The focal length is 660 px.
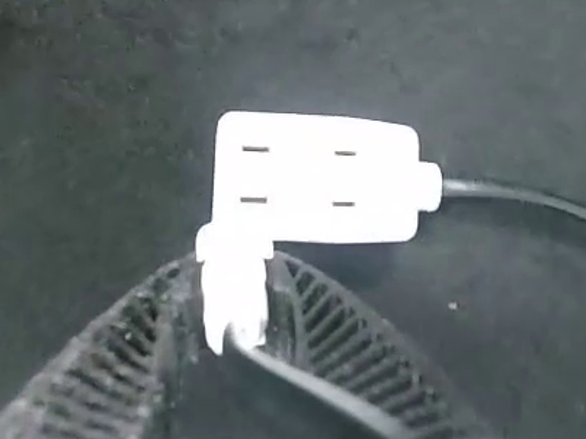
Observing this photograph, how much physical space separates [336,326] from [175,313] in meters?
0.03

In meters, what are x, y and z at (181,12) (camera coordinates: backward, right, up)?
(-0.169, -0.029, 0.054)

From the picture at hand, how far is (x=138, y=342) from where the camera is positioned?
4.06 inches

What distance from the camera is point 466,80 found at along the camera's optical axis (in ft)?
0.58

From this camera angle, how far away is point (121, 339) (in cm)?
10.3

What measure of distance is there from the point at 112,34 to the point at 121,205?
1.74 inches

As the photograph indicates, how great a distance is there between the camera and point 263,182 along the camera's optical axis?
14.4 centimetres

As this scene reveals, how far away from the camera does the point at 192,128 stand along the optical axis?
17.0cm

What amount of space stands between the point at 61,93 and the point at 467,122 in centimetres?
10.7

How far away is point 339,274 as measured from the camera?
0.576 ft

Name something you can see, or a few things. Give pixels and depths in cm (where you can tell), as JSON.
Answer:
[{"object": "small white plug", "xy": [233, 294], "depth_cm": 12.5}, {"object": "black cable", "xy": [579, 215]}]

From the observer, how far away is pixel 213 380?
17.1 cm

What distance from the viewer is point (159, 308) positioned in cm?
11.2

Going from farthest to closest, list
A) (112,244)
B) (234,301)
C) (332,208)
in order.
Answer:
(112,244), (332,208), (234,301)

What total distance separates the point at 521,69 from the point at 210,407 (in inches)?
4.81

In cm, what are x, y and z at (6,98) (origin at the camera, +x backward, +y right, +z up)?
(-16.5, -7.2, 3.1)

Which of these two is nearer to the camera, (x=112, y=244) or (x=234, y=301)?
(x=234, y=301)
